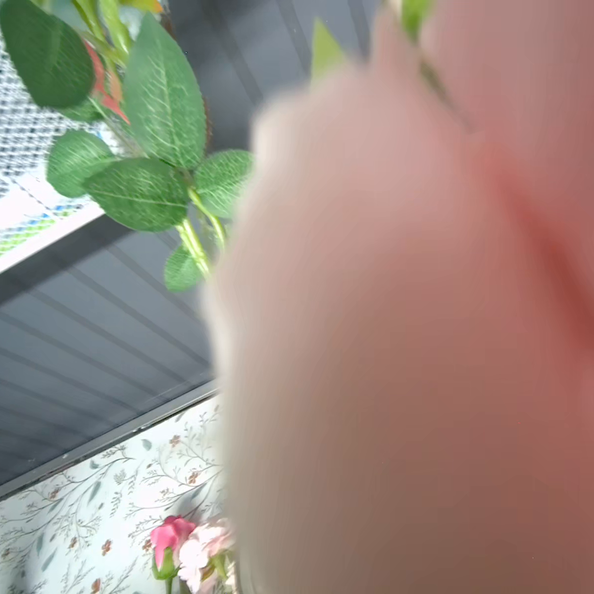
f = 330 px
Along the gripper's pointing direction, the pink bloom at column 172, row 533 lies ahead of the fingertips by 17.7 cm.
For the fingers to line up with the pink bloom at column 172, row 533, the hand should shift 21.2 cm to the left.
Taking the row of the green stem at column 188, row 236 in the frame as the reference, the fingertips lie below it.
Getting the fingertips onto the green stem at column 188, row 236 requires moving 8.0 cm to the left, 3.6 cm up and 9.9 cm forward.
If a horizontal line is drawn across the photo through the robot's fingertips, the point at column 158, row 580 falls below it.
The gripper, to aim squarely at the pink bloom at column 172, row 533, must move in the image down.
